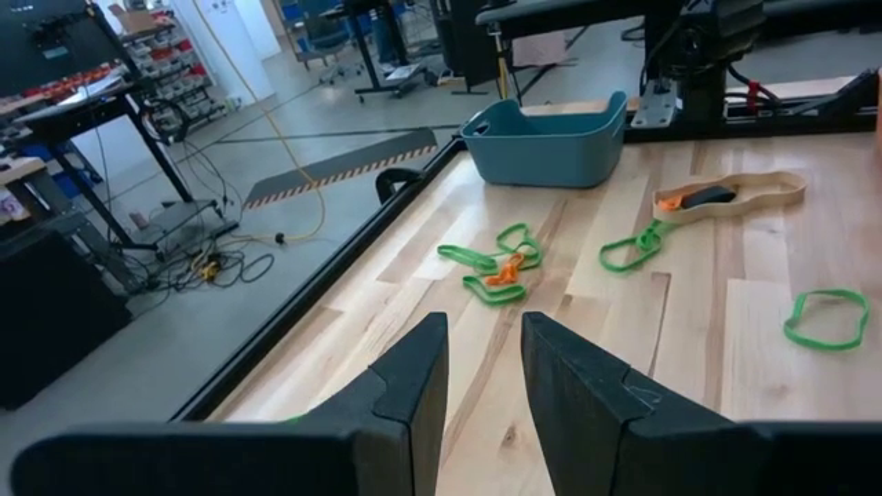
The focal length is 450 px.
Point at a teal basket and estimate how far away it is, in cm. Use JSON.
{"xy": [534, 150], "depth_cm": 55.2}
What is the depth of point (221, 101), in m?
5.53
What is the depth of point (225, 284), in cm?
238.3
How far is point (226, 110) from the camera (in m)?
5.62
